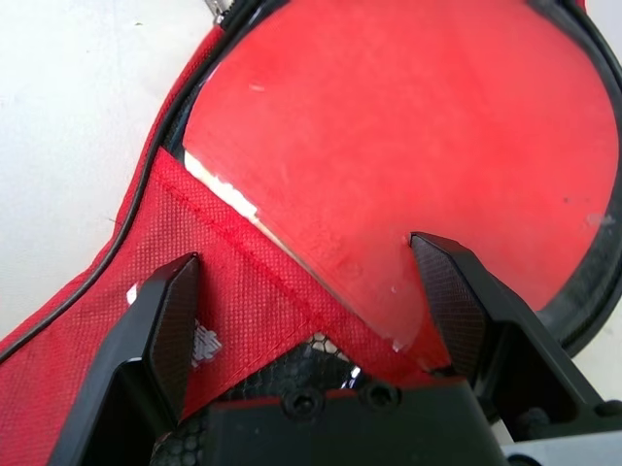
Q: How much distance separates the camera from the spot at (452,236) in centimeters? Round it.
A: around 12 cm
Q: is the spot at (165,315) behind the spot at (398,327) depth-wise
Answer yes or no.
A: no
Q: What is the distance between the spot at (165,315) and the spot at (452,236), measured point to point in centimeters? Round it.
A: around 9 cm
